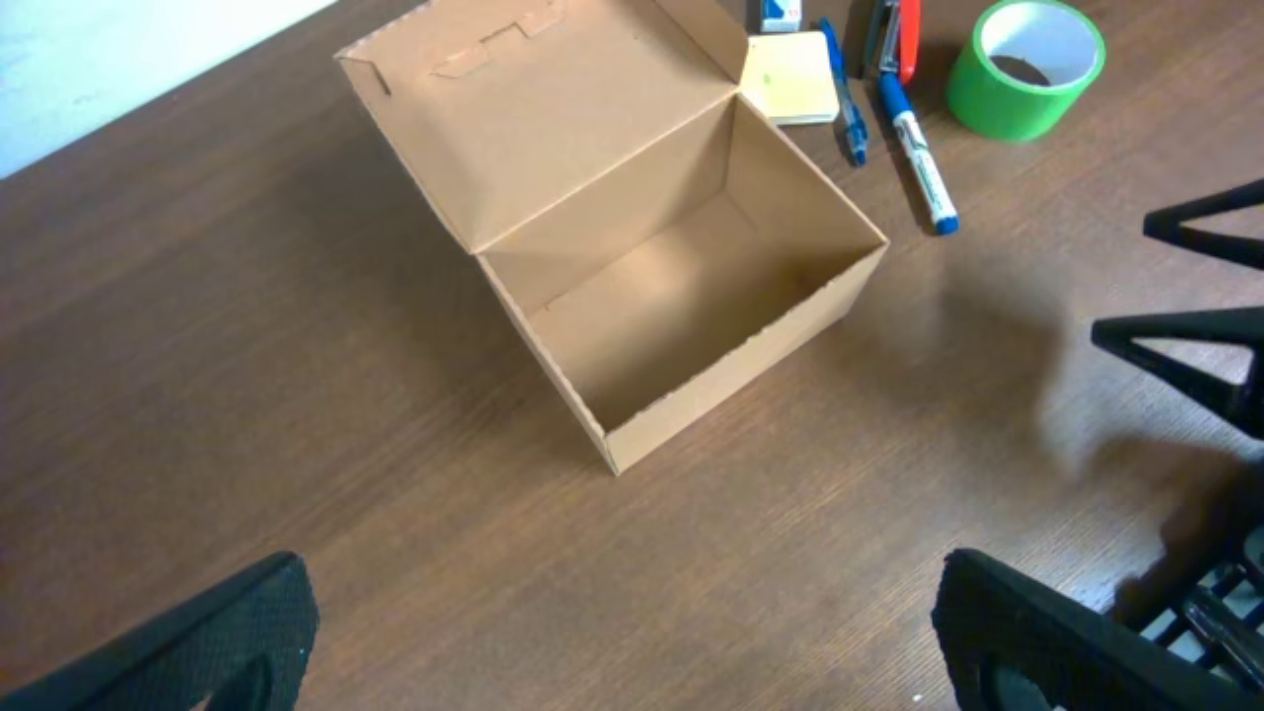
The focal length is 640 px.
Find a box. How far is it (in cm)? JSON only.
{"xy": [664, 237], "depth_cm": 47.2}
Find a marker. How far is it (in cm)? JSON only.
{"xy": [945, 220], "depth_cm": 45.0}
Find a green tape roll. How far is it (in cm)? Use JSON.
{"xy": [1037, 38], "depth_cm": 48.3}
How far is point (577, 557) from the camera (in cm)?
40.0
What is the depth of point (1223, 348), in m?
0.410
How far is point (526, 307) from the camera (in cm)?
44.4
